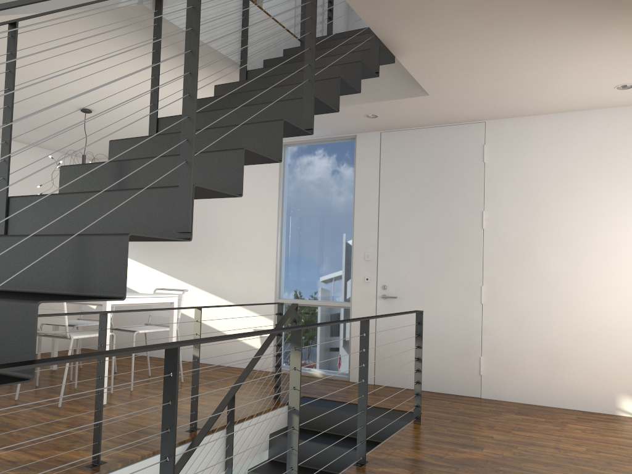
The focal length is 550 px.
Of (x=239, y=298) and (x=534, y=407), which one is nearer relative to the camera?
(x=534, y=407)

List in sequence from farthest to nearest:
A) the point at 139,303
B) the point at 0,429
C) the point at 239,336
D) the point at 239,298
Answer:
the point at 239,298
the point at 139,303
the point at 0,429
the point at 239,336

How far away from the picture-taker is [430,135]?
458cm

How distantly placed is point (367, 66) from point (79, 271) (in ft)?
6.26

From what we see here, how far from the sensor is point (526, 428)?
135 inches

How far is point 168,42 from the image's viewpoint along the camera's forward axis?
3.09 m

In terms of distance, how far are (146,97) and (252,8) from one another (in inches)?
43.8

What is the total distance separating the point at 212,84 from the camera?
12.3ft

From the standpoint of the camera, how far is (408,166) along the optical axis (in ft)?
15.3

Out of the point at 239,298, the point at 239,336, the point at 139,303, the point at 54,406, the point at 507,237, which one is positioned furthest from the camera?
the point at 239,298

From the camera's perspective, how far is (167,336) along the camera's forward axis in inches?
227

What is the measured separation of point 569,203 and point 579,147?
42 centimetres

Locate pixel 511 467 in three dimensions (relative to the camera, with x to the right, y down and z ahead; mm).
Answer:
(958, 1060, 2682)

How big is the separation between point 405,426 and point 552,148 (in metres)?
2.36

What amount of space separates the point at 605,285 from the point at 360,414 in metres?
2.30

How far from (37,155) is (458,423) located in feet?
16.4

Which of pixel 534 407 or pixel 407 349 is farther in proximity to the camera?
pixel 407 349

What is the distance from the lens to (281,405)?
386cm

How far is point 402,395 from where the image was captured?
4.29m

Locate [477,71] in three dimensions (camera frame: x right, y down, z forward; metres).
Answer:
(0.99, -1.11, 3.37)

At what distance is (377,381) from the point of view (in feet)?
15.3

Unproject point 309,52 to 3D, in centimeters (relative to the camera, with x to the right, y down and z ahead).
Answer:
(-3, -84, 231)
